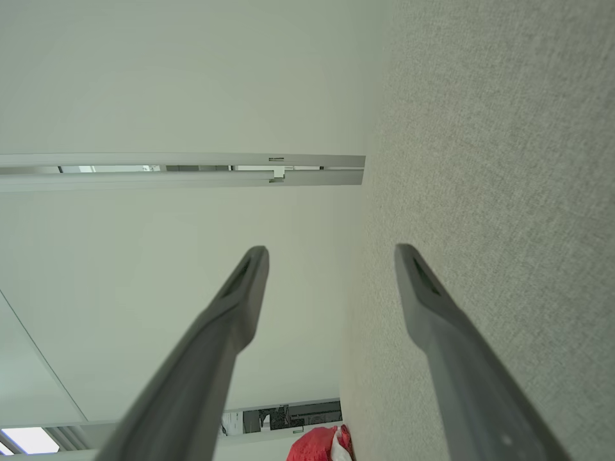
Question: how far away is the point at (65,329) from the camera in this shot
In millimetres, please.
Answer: 985 mm.

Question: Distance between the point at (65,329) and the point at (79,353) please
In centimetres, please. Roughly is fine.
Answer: 11 cm.

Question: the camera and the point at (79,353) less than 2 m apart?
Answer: Yes.

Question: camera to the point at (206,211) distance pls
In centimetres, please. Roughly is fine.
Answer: 81 cm.

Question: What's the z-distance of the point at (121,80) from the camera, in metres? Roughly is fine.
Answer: 0.64 m.

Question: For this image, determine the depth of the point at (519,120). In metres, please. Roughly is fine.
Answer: 0.15 m.

